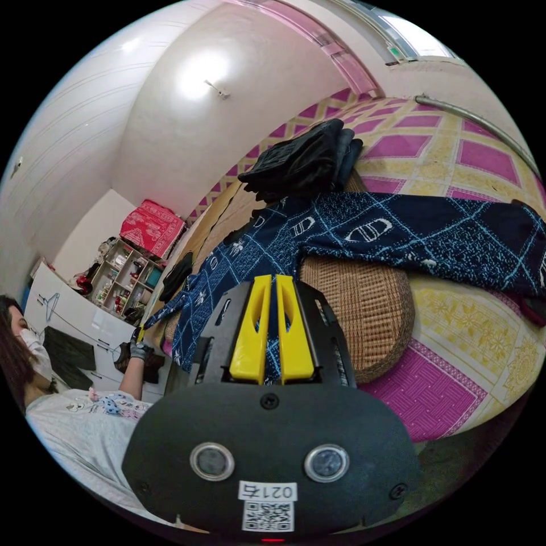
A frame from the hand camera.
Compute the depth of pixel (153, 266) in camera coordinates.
Maybe 2606 mm.
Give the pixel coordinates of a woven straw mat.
(363, 309)
